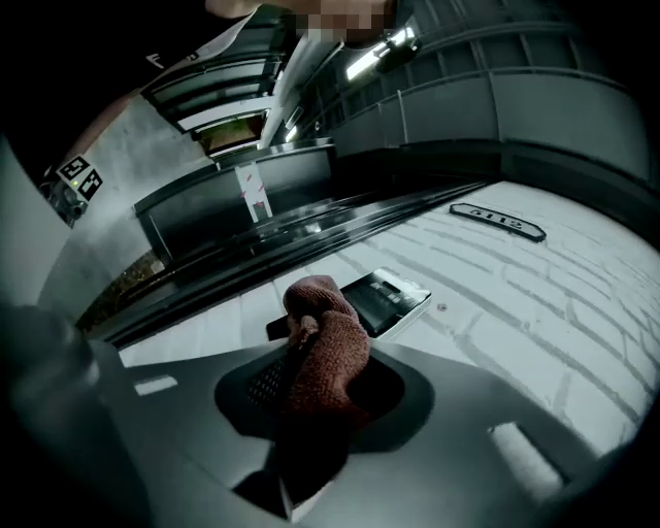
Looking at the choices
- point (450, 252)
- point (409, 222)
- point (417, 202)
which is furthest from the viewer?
point (417, 202)

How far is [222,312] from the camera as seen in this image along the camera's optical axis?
20.1 centimetres

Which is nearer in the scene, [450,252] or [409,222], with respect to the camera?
[450,252]

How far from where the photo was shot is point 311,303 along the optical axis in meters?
0.109

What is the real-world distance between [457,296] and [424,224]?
18.6cm

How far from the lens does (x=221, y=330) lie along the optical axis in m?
0.175

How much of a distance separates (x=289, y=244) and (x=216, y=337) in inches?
6.98

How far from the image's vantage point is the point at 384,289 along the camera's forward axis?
14.9 centimetres

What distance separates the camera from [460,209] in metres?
0.305

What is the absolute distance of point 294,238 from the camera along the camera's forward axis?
0.262 m

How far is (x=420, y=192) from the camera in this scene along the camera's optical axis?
355 millimetres

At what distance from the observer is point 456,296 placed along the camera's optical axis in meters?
0.146

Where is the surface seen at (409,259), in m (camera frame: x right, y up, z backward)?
(0.117, 0.004, -0.213)

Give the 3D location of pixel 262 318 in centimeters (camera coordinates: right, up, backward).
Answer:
(-8.5, -7.1, -18.2)

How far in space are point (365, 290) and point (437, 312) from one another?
81 mm

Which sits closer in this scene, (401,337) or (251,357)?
(251,357)

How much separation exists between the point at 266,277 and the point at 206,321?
0.117 meters
